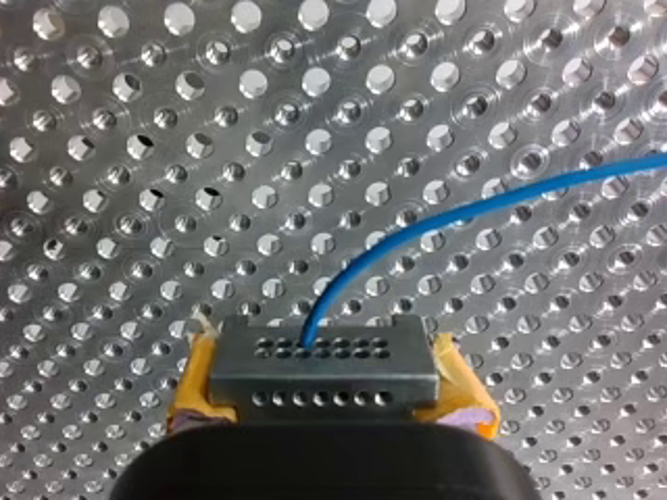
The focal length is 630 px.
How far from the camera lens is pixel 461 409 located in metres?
0.113

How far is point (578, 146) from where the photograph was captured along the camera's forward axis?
0.211 metres

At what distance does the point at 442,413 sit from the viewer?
0.112 m

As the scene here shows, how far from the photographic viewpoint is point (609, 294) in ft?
0.801

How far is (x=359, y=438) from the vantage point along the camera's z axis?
0.263 feet

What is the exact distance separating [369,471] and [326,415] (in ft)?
0.121

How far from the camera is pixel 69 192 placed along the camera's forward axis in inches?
8.66

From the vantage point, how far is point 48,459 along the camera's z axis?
0.303 meters

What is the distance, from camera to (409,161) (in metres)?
0.217

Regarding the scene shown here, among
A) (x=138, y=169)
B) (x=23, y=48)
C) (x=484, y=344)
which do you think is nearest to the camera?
(x=23, y=48)

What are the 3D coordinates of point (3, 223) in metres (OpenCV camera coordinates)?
(-0.121, -0.010, 0.227)

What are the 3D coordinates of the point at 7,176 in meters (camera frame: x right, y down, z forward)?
(-0.114, -0.026, 0.217)

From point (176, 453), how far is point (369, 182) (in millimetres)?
152

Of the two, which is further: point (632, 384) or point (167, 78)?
point (632, 384)

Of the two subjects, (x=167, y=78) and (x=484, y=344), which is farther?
(x=484, y=344)

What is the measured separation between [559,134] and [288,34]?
93 mm

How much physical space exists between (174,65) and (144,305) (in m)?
0.098

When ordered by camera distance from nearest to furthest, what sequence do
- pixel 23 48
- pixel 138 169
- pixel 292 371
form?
pixel 292 371 → pixel 23 48 → pixel 138 169

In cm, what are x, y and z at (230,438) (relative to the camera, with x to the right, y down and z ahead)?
(-1.3, 2.4, 7.9)

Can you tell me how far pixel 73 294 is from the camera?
24.6 cm

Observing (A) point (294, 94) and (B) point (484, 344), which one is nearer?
(A) point (294, 94)

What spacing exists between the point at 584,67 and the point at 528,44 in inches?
0.77

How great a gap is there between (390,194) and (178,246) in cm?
8.1
